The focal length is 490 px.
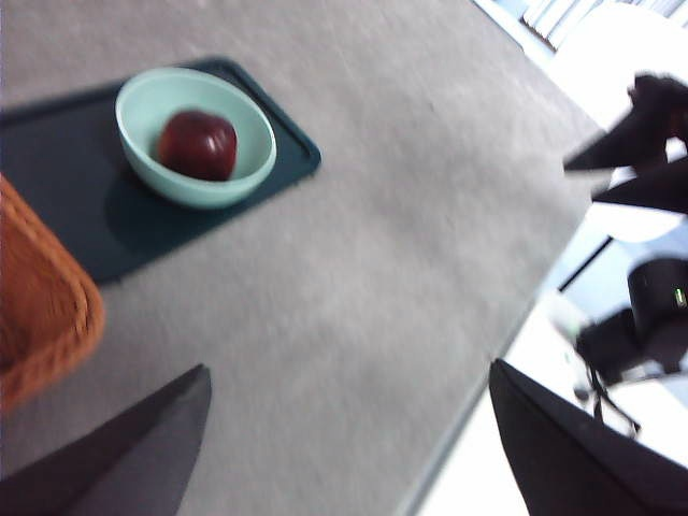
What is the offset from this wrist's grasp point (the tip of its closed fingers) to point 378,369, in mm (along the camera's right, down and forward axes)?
(22, 63, 288)

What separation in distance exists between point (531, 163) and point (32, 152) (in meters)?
0.61

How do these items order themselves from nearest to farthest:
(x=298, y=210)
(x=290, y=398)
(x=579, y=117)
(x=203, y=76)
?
(x=290, y=398) → (x=203, y=76) → (x=298, y=210) → (x=579, y=117)

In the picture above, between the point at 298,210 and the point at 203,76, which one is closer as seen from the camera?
the point at 203,76

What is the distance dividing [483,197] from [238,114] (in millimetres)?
323

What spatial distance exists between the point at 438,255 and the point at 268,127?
219 millimetres

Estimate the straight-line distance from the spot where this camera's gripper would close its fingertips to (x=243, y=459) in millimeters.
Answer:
241

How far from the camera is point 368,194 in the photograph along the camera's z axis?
0.52 m

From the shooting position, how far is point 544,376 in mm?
491

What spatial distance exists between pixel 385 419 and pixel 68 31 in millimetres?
455

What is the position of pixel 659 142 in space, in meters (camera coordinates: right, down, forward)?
(0.219, -0.083, 0.350)

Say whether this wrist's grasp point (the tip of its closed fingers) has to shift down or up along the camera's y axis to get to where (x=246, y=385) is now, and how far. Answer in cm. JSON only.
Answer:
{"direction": "down", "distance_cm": 6.2}

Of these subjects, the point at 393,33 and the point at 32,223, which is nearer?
the point at 32,223

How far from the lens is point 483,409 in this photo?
439 millimetres

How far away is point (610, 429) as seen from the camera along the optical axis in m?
0.09

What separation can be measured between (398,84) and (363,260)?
315mm

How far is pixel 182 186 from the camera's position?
0.37 m

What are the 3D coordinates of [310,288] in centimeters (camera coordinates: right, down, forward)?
(-3.7, 2.6, 42.4)

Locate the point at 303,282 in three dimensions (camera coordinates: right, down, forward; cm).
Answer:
(-4.2, 2.0, 42.5)

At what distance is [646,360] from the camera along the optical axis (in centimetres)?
46.6

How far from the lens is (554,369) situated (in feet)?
1.65

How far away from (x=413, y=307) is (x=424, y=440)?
0.398ft

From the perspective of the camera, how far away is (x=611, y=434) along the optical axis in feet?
0.28

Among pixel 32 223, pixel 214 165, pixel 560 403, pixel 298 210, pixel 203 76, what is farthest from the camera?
pixel 298 210

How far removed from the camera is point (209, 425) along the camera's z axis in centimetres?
33.0

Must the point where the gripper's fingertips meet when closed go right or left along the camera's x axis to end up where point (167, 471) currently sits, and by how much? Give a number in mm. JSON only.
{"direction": "left", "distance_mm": 38}
